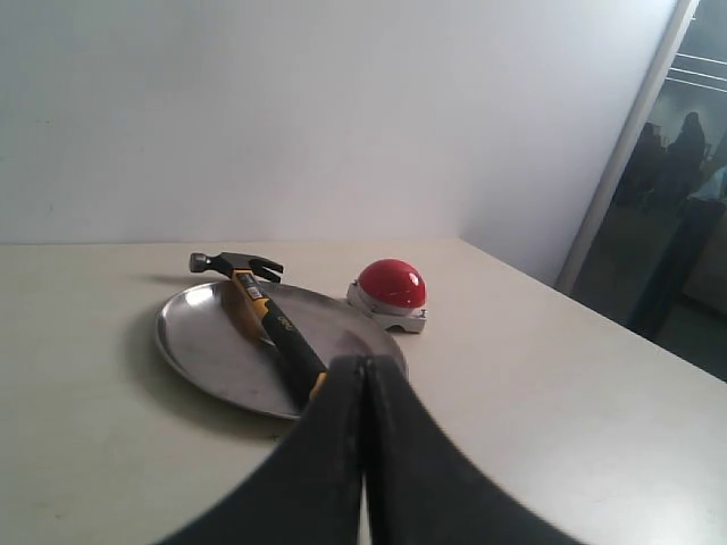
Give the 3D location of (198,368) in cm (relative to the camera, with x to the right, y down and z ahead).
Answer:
(-13.4, 9.9, 46.0)

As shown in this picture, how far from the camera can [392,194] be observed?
946 mm

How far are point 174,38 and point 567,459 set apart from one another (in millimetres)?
603

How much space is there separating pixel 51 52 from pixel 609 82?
98.3 cm

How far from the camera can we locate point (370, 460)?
0.316ft

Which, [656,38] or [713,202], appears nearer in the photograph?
[656,38]

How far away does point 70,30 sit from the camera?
0.571 m

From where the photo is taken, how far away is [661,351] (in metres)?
0.892

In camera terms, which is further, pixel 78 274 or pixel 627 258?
pixel 627 258

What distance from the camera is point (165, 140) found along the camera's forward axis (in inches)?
26.51

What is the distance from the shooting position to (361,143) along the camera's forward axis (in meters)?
0.855

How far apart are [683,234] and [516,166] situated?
64.3cm

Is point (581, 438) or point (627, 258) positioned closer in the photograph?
point (581, 438)

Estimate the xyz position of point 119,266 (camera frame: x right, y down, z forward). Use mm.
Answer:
(-274, 21, 638)

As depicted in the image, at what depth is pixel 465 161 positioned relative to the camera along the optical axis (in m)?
1.007

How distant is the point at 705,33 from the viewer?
1.204m

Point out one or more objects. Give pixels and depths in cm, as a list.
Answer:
- plate (205, 341): 50.9 cm

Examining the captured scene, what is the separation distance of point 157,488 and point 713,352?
74.88 inches
